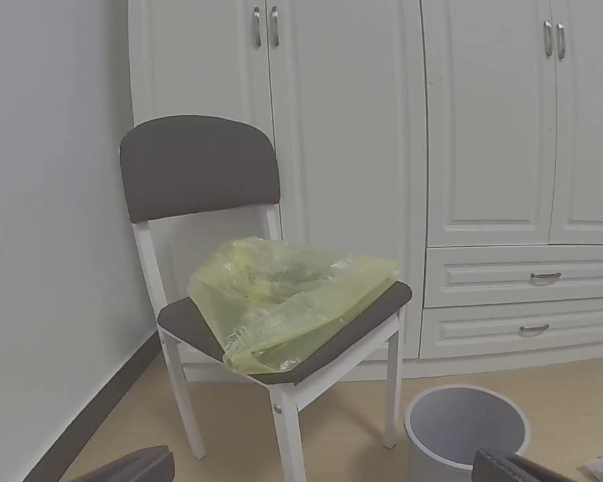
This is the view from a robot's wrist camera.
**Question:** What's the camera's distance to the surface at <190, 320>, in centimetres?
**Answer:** about 55.0cm

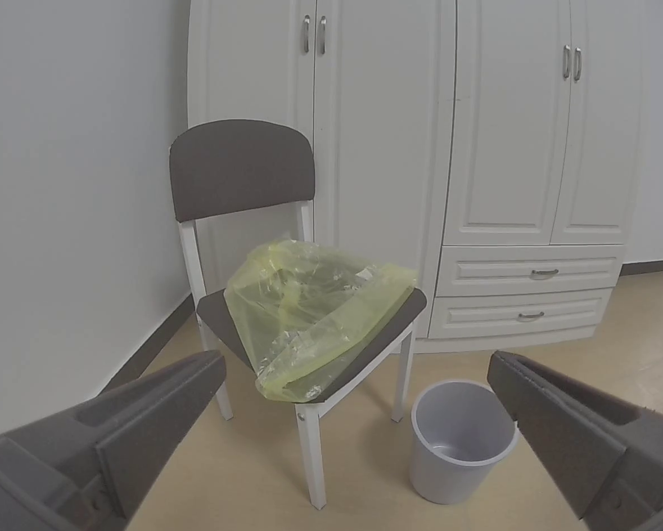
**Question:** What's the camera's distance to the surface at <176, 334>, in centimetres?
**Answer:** about 115.3cm

